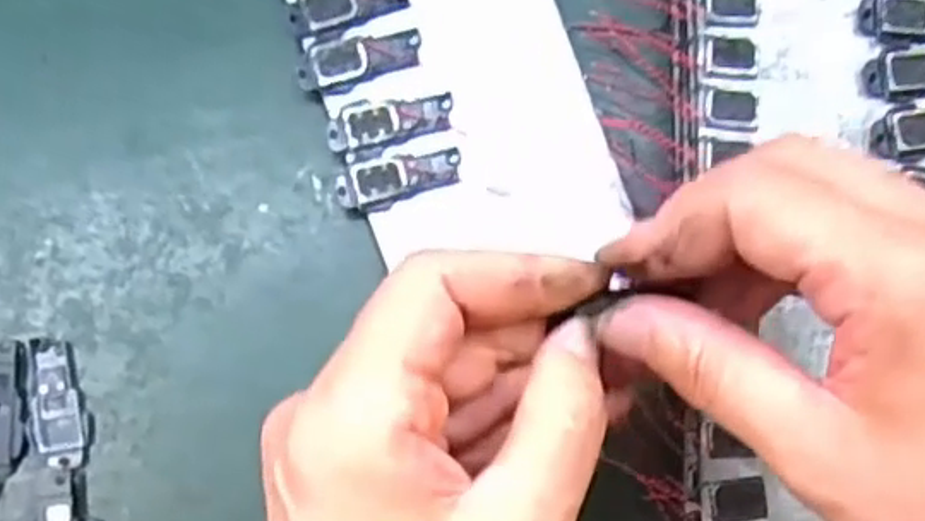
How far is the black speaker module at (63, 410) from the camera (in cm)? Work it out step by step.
Opposite edges: (56, 338), (62, 468)
True size ≈ 4.0 cm
Size in the image = sqrt((62 - 56)^2 + (468 - 338)^2) = 130 px
Focal length ≈ 1000 px
Depth = focal length * true size / size in the image = 1000 * 4.0 / 130 = 30.8 cm
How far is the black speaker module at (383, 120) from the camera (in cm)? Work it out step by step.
Opposite edges: (328, 134), (452, 110)
True size ≈ 4.0 cm
Size in the image = sqrt((452 - 328)^2 + (134 - 110)^2) = 126 px
Depth = focal length * true size / size in the image = 1000 * 4.0 / 126 = 31.7 cm
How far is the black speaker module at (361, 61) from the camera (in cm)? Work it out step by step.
Opposite edges: (300, 75), (421, 45)
True size ≈ 3.9 cm
Size in the image = sqrt((421 - 300)^2 + (75 - 45)^2) = 125 px
Depth = focal length * true size / size in the image = 1000 * 3.9 / 125 = 31.2 cm
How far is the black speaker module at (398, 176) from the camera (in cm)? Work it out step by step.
Opposite edges: (337, 196), (460, 158)
True size ≈ 4.1 cm
Size in the image = sqrt((460 - 337)^2 + (196 - 158)^2) = 129 px
Depth = focal length * true size / size in the image = 1000 * 4.1 / 129 = 31.8 cm
